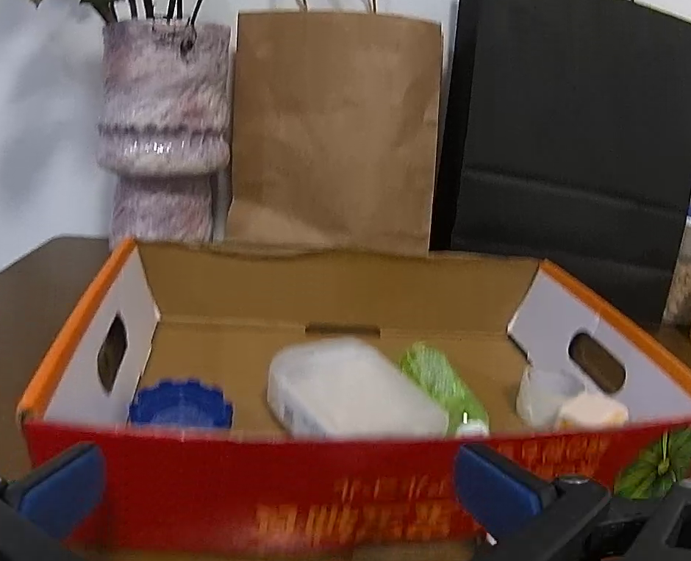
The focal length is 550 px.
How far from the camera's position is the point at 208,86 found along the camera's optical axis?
19.12 inches

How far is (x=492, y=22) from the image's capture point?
1.493 feet

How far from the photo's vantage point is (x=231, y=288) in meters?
0.410

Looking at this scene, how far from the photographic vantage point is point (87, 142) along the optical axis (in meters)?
0.599

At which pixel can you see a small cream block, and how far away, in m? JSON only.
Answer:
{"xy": [589, 409], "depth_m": 0.286}

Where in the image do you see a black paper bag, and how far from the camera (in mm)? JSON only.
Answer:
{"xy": [575, 130], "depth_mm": 482}

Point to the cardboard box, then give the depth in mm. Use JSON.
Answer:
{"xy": [358, 498], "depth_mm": 205}

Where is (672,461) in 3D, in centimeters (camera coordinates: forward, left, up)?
(23.9, -17.3, -9.0)

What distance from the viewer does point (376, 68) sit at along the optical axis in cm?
51.5

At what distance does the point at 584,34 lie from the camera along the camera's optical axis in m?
0.454

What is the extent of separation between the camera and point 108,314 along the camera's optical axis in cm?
29.2

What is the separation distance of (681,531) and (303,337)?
0.353 metres

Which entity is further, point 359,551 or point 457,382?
point 457,382

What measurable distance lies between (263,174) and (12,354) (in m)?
0.310

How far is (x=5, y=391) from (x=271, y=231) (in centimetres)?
32.1

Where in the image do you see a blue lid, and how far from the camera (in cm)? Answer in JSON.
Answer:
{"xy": [179, 406], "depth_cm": 28.0}

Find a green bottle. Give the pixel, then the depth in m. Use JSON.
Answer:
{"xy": [442, 387], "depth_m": 0.313}

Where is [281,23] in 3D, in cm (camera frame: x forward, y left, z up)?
(51.5, 6.0, 26.3)

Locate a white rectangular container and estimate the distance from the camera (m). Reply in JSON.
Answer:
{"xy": [351, 387], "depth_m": 0.285}

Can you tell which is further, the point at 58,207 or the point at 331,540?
the point at 58,207

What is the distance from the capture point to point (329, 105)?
0.526m

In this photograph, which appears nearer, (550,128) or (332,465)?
(332,465)

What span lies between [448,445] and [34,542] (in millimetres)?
162
